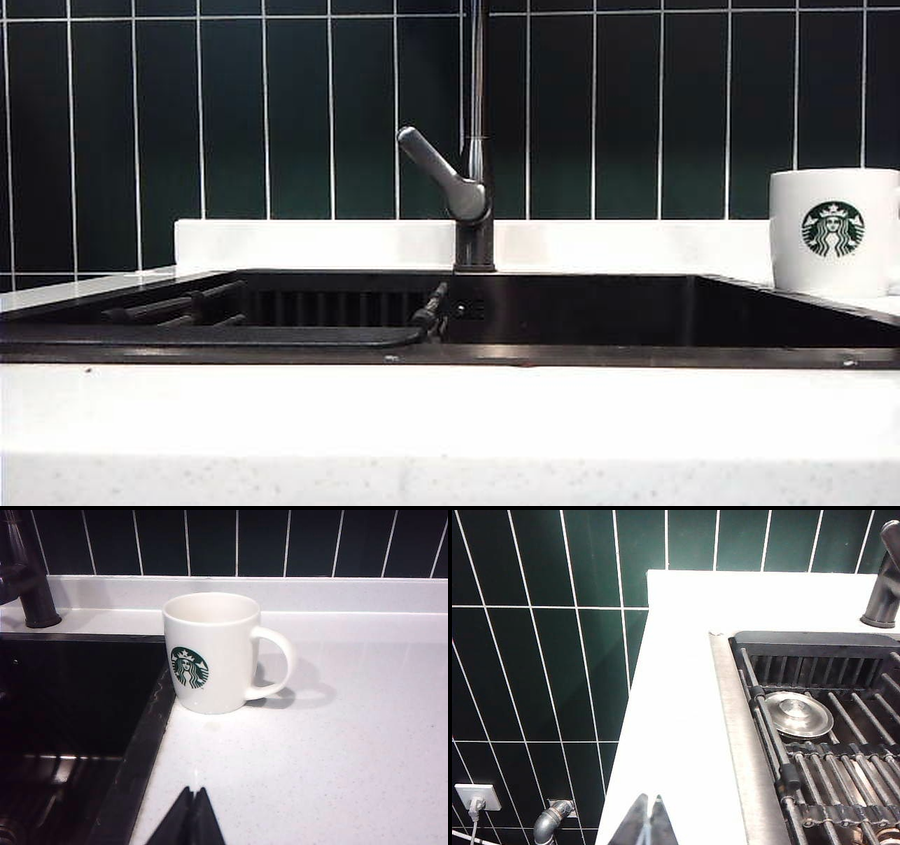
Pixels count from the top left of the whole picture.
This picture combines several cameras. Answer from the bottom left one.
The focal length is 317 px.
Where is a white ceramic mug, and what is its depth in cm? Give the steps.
Location: (213, 653)
Edges: (168, 660), (288, 640)
Apparent size = √((288 − 168)² + (660 − 640)²) = 122 px
Actual size ≈ 10.6 cm
Depth = focal length × actual size / apparent size = 317 × 10.6 / 122 = 27.5 cm
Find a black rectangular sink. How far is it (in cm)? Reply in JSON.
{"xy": [77, 691], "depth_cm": 46.2}
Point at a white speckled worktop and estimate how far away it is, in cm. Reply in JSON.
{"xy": [336, 740], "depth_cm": 26.4}
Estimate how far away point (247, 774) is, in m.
0.23
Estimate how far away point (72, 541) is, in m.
0.51
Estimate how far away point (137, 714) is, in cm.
47.7
